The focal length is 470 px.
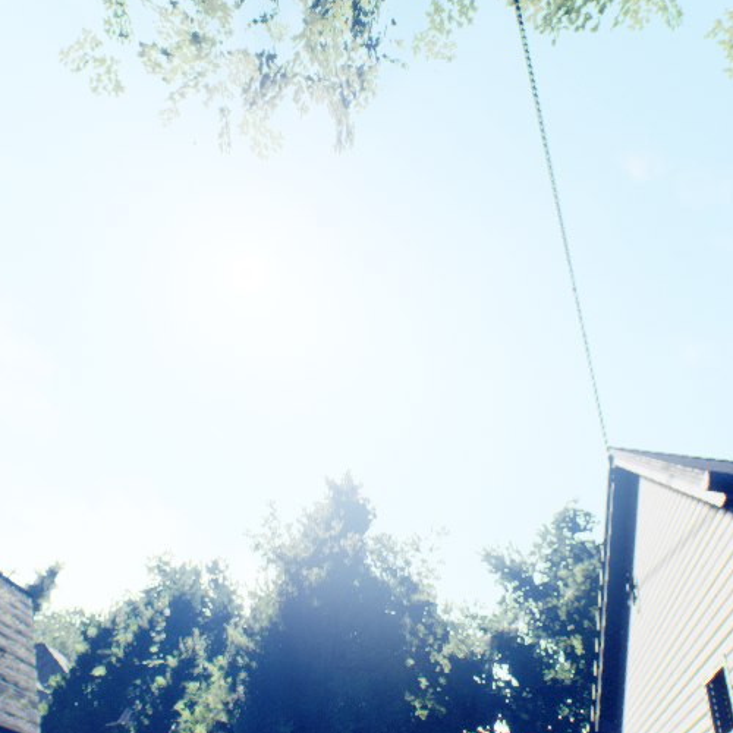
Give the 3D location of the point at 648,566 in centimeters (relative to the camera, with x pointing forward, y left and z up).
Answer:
(983, -551, -390)

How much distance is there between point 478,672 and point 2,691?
4932cm

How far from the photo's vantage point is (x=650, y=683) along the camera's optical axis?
9.39 m

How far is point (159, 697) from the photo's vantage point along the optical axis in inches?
1579

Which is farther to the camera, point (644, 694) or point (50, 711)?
point (50, 711)

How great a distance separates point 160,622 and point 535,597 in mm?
36589

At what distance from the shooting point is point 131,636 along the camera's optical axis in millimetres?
44107

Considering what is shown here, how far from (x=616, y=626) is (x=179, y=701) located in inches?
1709

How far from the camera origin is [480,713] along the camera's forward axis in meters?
47.9

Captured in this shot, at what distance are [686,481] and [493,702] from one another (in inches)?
1960

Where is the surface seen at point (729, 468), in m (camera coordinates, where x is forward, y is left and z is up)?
(7.47, -5.40, -1.49)

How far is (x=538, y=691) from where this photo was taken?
43.4 meters

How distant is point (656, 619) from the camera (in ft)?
30.1

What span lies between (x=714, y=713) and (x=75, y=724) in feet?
160

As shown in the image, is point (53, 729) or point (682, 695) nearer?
point (682, 695)

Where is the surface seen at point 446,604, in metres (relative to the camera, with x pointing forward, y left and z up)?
(30.78, -4.85, -14.90)

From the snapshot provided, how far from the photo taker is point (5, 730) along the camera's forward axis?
9.23 meters

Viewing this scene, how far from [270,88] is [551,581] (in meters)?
49.9

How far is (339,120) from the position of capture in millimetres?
13396

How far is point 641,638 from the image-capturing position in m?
10.2

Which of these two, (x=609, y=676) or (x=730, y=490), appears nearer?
(x=730, y=490)

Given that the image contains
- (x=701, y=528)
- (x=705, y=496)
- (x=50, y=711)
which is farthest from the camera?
(x=50, y=711)

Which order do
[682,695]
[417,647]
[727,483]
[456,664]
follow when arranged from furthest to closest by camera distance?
[417,647], [456,664], [682,695], [727,483]
